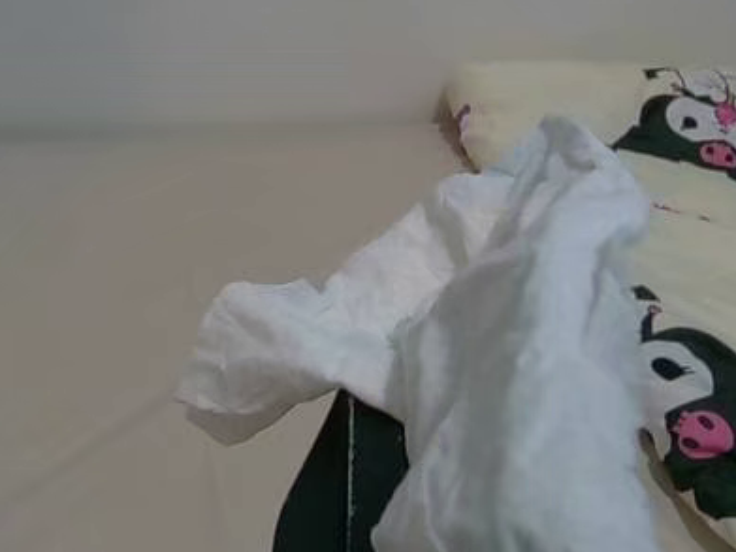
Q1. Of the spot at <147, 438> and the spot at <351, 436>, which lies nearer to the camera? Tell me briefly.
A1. The spot at <351, 436>, it seems.

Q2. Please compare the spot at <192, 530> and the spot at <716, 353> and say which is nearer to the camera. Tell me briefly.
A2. The spot at <192, 530>, by the look of it.

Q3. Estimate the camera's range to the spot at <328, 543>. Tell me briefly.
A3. Somewhere near 7.8 cm.

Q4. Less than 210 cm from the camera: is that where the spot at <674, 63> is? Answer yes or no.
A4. Yes

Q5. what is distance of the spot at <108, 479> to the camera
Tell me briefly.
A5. Close to 52.9 cm.

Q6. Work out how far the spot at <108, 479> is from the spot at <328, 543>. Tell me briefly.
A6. Around 49.6 cm.

